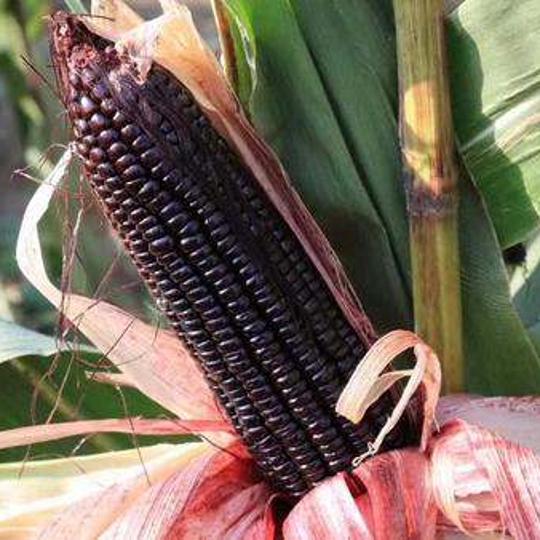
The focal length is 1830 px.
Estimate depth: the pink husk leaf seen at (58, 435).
0.640 m.
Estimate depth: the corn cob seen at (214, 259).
0.575 m.
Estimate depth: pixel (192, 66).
0.579 m.
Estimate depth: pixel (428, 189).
0.600 m.
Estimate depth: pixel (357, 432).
0.612 m.
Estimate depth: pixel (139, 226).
0.565 m.
